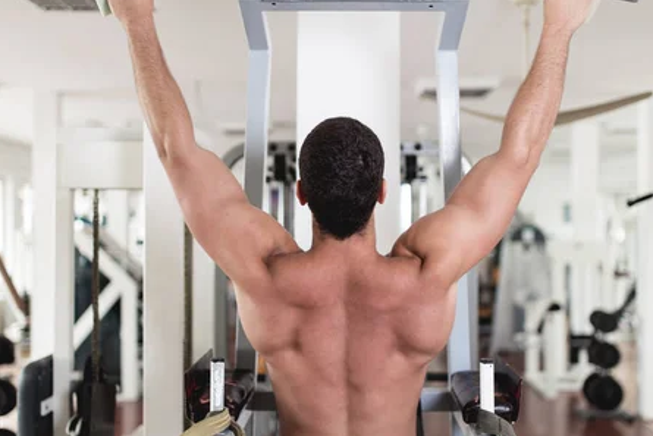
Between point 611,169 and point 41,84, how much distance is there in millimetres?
7696

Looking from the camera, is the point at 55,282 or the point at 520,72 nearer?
the point at 55,282

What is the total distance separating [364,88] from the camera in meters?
1.51

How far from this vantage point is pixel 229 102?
564cm

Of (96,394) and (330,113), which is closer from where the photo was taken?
(330,113)

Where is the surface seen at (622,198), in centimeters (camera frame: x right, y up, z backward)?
(423, 27, -976)

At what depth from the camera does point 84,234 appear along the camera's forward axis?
482cm

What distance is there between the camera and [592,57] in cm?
391

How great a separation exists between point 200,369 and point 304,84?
661 mm

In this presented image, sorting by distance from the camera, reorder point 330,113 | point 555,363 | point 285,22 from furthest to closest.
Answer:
point 555,363 → point 285,22 → point 330,113

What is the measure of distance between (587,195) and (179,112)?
486cm

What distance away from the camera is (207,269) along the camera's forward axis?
2.79m

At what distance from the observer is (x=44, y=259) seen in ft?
7.48

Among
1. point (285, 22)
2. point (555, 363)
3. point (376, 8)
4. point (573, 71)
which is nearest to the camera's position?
point (376, 8)

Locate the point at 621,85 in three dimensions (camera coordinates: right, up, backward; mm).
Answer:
(2015, 902, -4684)

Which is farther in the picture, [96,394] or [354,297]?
[96,394]

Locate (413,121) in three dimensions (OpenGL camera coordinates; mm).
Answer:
(877, 979, -6981)

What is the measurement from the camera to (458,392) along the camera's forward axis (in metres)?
1.19

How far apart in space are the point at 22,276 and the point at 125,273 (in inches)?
137

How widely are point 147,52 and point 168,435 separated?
88cm

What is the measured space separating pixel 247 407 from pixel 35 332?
3394 millimetres

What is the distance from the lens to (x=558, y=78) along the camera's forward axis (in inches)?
45.0

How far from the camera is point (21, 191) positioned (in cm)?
823
